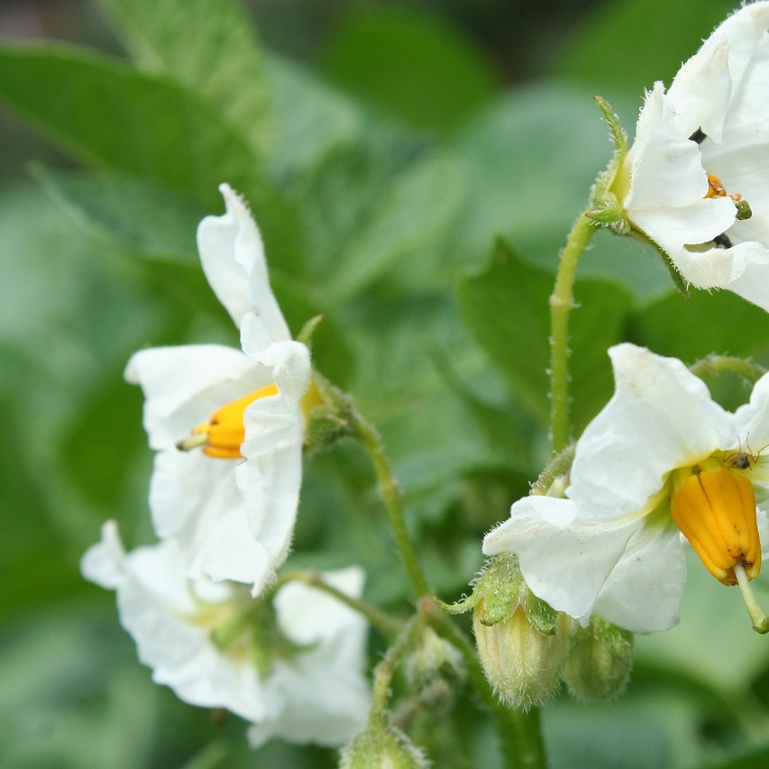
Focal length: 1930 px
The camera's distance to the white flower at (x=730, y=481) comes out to 4.5 inches.
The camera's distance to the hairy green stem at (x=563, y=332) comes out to 4.8 inches.
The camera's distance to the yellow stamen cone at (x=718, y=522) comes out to 4.4 inches.
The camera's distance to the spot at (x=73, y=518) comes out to 7.9 inches.
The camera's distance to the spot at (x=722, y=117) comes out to 4.6 inches.
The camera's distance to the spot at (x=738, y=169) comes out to 4.8 inches.
